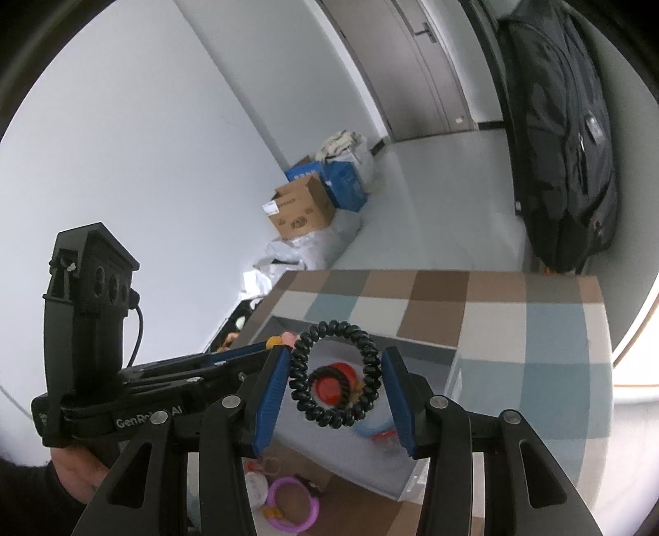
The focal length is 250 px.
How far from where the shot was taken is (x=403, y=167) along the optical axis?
1.62 meters

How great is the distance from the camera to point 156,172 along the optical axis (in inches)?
29.94

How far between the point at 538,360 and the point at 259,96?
1590mm

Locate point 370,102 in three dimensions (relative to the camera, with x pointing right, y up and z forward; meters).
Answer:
(0.319, 1.716, 1.895)

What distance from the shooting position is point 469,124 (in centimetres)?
165.6

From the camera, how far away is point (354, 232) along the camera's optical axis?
47.20 inches

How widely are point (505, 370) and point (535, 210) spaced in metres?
0.31

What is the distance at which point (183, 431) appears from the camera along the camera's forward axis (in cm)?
6.2

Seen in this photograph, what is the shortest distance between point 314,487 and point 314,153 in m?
1.67

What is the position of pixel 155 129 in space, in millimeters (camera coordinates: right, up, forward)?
(-753, 654, 702)

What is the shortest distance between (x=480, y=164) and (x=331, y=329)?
5.304 ft

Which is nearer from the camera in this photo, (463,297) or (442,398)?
(442,398)

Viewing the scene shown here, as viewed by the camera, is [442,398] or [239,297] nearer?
[442,398]

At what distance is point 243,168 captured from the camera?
3.535 ft

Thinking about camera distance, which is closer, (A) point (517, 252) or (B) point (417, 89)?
(A) point (517, 252)

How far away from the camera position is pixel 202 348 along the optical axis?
1.00 m

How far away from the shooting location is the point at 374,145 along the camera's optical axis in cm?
206.2

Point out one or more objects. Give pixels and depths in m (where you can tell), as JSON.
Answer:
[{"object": "black spiral coil hair tie", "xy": [334, 382]}, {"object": "small white disc", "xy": [255, 487], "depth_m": 0.170}]
